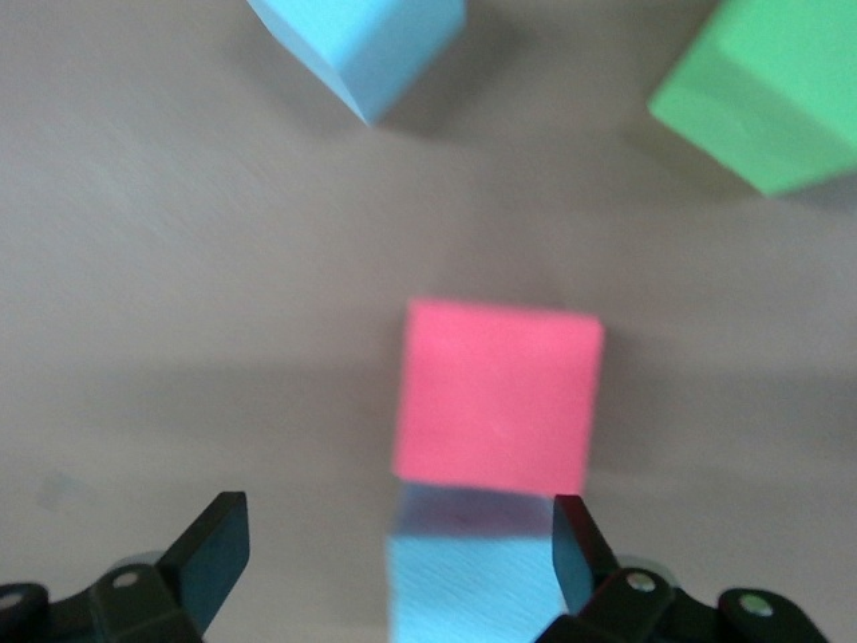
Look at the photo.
Verify: TCP axis passes within 0.92in of the red block at pixel [496, 394]. Return a boolean.
=> False
Checking alignment with the light-blue block at pixel [469, 595]: does the arm go left or right?
=> right
Ignoring left-right and up-down, how far ahead of the fingers along the approach axis is the red block at pixel [496, 394], in inches?
=> 0.4
